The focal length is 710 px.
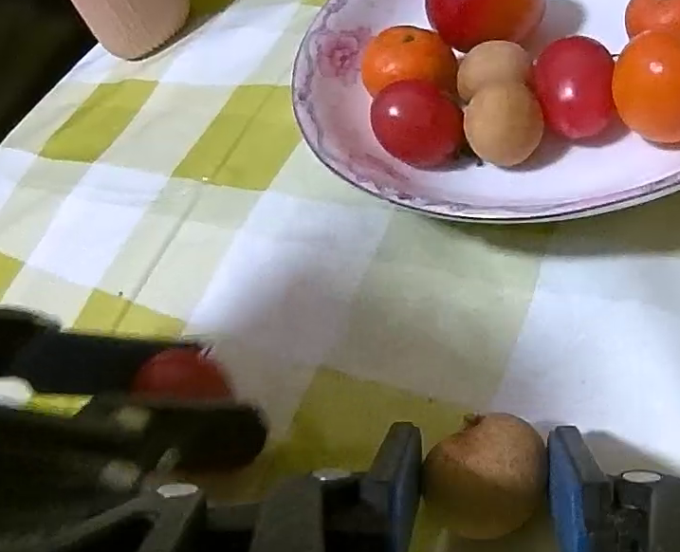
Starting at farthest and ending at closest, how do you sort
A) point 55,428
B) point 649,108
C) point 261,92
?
1. point 261,92
2. point 649,108
3. point 55,428

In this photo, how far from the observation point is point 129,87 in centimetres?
35.9

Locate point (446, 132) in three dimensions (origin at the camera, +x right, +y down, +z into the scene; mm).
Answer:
(32, -44, 213)

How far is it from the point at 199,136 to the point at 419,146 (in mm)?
128

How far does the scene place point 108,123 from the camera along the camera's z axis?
0.35 meters

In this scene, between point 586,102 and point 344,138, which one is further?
point 344,138

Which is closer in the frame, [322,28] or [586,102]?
[586,102]

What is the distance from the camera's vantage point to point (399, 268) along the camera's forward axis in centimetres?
22.1

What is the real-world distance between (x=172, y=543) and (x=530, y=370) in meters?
0.13

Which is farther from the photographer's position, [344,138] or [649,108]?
[344,138]

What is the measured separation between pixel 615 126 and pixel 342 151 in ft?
0.28

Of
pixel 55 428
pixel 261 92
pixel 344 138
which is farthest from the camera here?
pixel 261 92

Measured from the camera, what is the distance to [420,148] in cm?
21.5

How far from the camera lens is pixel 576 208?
0.16 m

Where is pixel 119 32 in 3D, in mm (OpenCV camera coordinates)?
(-125, -130, 359)

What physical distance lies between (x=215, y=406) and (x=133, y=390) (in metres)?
0.03

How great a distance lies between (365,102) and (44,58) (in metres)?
0.36

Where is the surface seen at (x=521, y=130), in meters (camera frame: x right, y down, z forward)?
(0.052, -0.043, 0.200)

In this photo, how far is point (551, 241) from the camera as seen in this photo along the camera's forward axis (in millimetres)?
202

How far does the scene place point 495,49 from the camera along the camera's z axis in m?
0.22

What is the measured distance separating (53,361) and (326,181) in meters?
0.12

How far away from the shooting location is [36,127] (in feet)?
1.24

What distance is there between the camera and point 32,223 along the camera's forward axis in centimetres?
32.0
